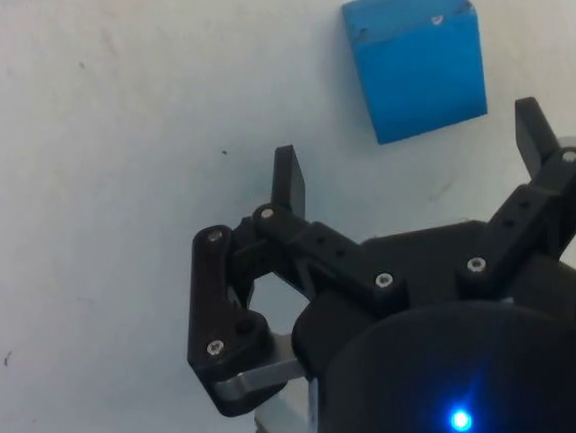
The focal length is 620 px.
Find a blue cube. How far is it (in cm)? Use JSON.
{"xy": [413, 32], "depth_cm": 24.9}
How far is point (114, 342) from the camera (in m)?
0.412
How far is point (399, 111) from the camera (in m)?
0.269
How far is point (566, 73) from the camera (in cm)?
32.2
